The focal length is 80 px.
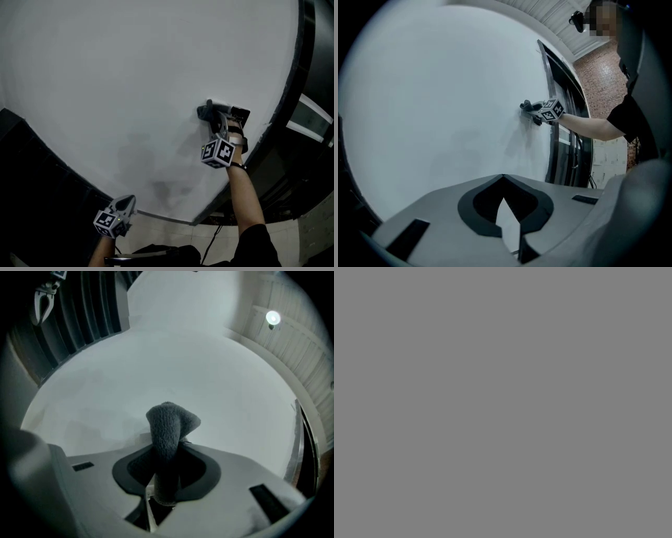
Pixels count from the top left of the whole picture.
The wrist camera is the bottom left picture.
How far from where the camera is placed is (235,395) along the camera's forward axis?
19.7 centimetres

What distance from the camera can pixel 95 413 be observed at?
14.5 centimetres

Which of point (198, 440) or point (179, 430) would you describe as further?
point (198, 440)

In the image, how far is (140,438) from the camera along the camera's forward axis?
0.126m

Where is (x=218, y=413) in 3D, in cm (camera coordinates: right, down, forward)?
(11.5, 2.6, 15.9)

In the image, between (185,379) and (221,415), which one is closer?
(221,415)

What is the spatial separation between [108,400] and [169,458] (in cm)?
18.5

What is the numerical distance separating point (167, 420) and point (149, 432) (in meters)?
0.067

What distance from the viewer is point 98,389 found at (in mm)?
188

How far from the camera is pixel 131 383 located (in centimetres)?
20.4

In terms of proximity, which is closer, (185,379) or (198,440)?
(198,440)

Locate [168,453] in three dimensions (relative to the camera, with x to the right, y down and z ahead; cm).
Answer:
(0.1, 5.6, 7.7)

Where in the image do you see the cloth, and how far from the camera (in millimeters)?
(167, 425), 83 millimeters

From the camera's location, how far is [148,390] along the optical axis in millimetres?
191

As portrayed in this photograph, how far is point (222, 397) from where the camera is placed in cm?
18.7

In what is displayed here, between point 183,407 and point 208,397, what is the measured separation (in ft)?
0.244

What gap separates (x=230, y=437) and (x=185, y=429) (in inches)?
4.68

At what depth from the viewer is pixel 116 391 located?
185 millimetres
